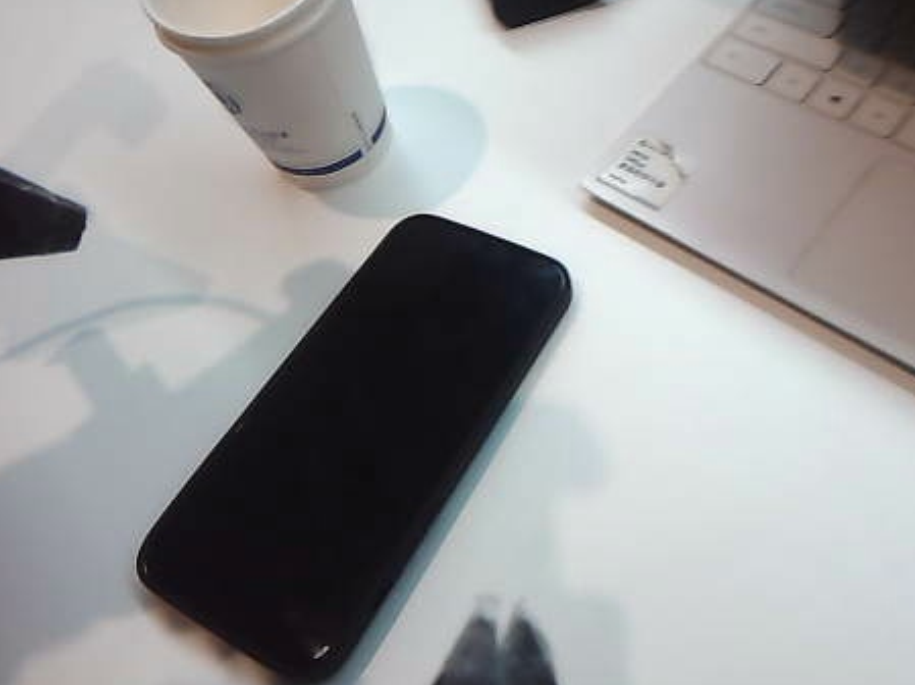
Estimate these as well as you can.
Question: distance gripper fingertips→the phone? In cm, please.
Answer: About 22.6 cm.

